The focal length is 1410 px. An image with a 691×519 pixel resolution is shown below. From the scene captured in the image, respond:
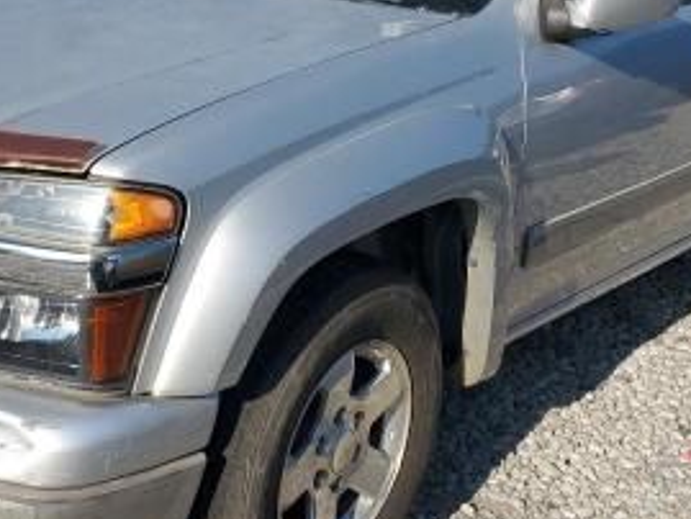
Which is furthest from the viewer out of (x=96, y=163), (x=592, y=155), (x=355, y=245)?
(x=592, y=155)

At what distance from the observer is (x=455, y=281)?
3345 mm

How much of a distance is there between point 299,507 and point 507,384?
1521 mm

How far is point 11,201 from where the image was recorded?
2.44m

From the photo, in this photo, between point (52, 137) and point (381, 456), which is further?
point (381, 456)

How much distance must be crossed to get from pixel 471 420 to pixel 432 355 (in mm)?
1031

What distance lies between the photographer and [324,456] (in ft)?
9.90

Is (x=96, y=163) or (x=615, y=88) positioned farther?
(x=615, y=88)

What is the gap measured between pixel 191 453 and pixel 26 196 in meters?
0.55

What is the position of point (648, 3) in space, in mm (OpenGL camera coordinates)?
(719, 608, -3367)

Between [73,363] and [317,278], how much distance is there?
0.60m

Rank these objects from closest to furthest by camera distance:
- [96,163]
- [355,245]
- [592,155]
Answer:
[96,163] < [355,245] < [592,155]

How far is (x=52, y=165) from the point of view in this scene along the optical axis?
2.42 m

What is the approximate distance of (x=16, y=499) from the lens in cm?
240

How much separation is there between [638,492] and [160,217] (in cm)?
198

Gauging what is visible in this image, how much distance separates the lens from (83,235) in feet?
7.90

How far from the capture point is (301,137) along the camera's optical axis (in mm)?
2708

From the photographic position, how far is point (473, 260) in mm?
3284

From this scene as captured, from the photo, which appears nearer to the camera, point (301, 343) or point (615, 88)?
point (301, 343)

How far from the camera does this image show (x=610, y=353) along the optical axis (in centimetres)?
480

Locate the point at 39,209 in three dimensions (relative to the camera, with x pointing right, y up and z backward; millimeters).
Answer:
(-532, 87, -2430)

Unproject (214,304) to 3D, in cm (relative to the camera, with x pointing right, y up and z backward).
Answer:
(-23, -8, -250)

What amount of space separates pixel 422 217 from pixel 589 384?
154cm
